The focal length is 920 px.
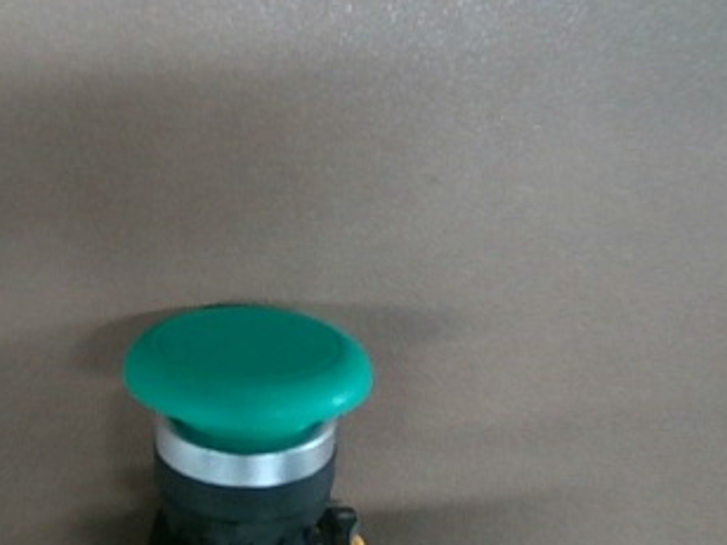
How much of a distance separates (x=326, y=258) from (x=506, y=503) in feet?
0.191

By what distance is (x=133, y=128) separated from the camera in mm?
147

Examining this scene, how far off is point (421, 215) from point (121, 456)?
0.068 meters

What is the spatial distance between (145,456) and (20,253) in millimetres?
42

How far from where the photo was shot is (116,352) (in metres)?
0.155

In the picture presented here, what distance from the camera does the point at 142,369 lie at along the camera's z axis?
5.46 inches

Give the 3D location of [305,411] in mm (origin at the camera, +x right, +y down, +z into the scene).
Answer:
(-9, 20, 134)

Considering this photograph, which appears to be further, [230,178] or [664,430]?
[664,430]

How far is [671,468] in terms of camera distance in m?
0.175

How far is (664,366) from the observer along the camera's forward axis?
170mm

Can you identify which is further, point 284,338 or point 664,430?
point 664,430

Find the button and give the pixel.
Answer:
[244, 522]

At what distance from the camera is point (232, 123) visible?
149mm

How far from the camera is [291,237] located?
0.508 feet

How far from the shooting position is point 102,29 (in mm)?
142

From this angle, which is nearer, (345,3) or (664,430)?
(345,3)

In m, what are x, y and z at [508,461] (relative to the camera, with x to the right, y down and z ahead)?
(0.026, 0.035, 0.170)

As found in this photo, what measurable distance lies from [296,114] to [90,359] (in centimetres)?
5.5
